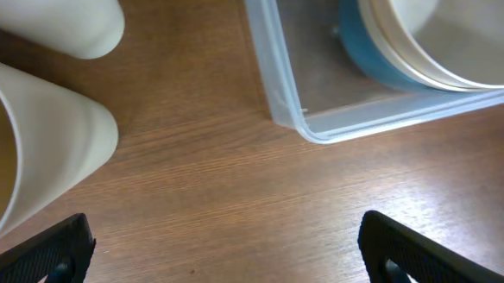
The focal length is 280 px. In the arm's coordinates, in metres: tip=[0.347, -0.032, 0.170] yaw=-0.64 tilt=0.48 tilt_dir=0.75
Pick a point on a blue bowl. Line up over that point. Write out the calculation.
Blue bowl: pixel (376, 66)
Going straight down, the gripper lands at: (209, 164)
Gap right in the image ≈ 0.138 m
Gap up in the image ≈ 0.089 m
Image right, in the arm's axes = (cos(yaw), sin(yaw)) = (cos(-0.64), sin(-0.64)) = (0.802, -0.597)
Image up, in the arm's axes = (-sin(yaw), cos(yaw)) = (0.597, 0.802)
Move = gap right × image right + gap up × image up = 0.138 × (0.802, -0.597) + 0.089 × (0.597, 0.802) = (0.164, -0.011) m
Goal = tip + move = (0.347, -0.032) + (0.164, -0.011) = (0.511, -0.043) m
Distance to move = √(0.164² + (-0.011)²) = 0.164 m
Lined up before the move (within 0.02 m)? 0.164 ≥ 0.02, so no
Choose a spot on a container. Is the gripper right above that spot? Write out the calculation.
Container: pixel (328, 102)
Going straight down, the gripper lands at: (209, 164)
Gap right in the image ≈ 0.120 m
Gap up in the image ≈ 0.063 m
Image right, in the arm's axes = (cos(yaw), sin(yaw)) = (cos(-0.64), sin(-0.64)) = (0.802, -0.597)
Image up, in the arm's axes = (-sin(yaw), cos(yaw)) = (0.597, 0.802)
Move = gap right × image right + gap up × image up = 0.120 × (0.802, -0.597) + 0.063 × (0.597, 0.802) = (0.134, -0.021) m
Goal = tip + move = (0.347, -0.032) + (0.134, -0.021) = (0.481, -0.053) m
Distance to move = √(0.134² + (-0.021)²) = 0.136 m
Lined up (within 0.02 m)? 0.136 ≥ 0.02, so no
